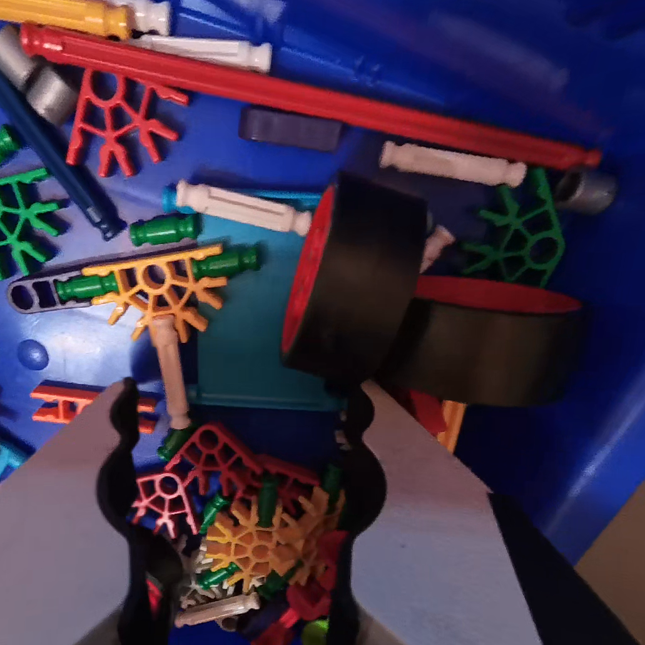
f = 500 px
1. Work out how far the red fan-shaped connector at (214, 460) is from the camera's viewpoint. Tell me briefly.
I'd say 15cm.
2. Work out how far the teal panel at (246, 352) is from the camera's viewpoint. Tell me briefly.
I'd say 15cm.
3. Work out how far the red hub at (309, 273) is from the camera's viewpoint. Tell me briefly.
I'd say 11cm.
